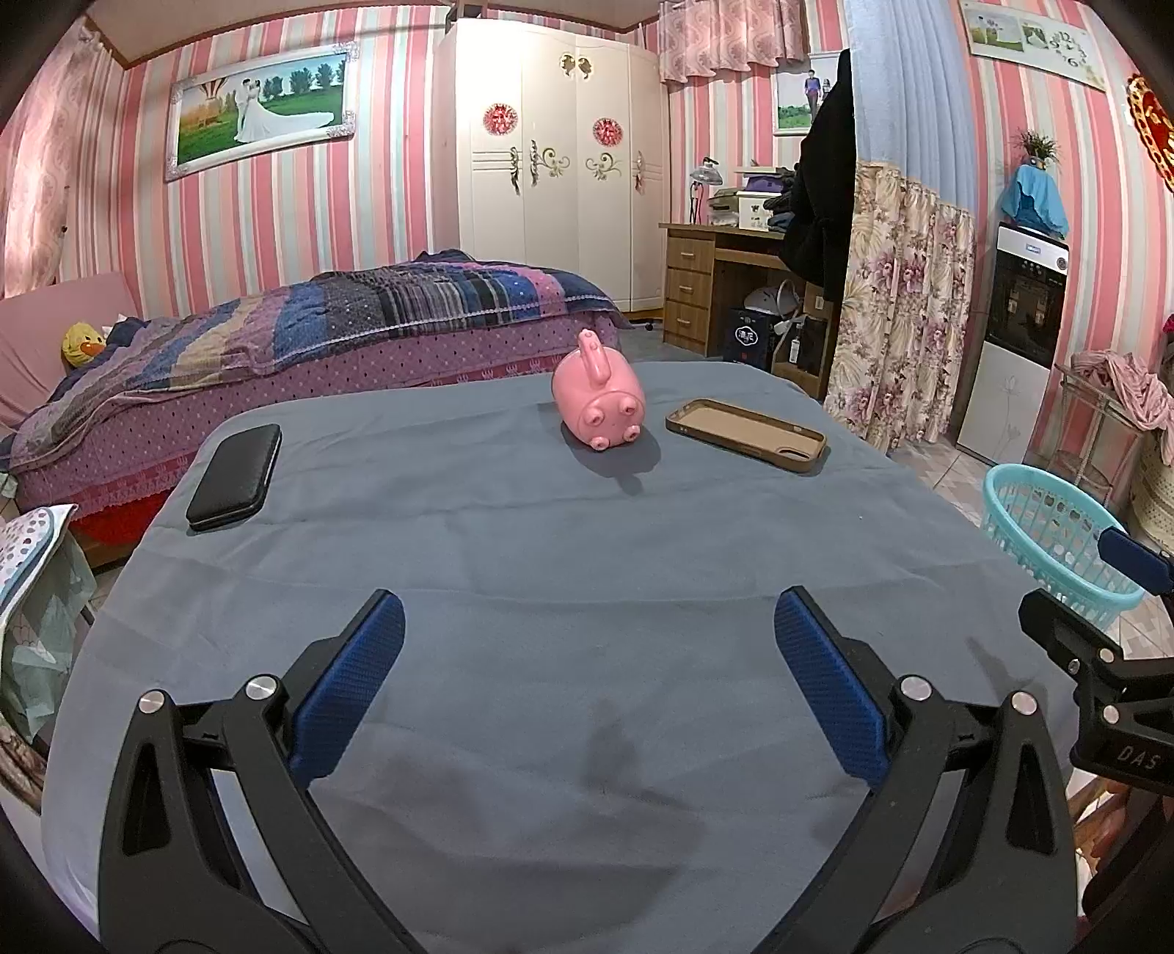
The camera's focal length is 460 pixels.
Drag the black case at (234, 485) horizontally toward the nearest side edge of the frame. Which of its sides is at the front, left or right? left
If the camera wanted to lean toward the black case at (234, 485), which way would it lean, left or right? left
